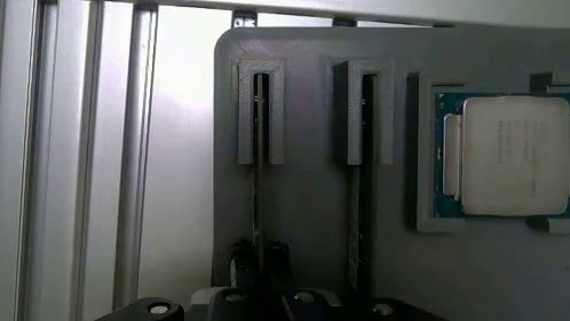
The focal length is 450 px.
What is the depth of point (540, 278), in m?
0.170
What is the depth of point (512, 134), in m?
0.156
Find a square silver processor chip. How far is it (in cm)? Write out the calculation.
Location: (514, 155)
Endpoints: (515, 95), (515, 216)
Size in pixels = 216 - 95 = 121 px
Physical size ≈ 4.2 cm
Distance = focal length * physical size / size in pixels = 450 * 4.2 / 121 = 15.6 cm
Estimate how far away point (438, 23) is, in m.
0.176
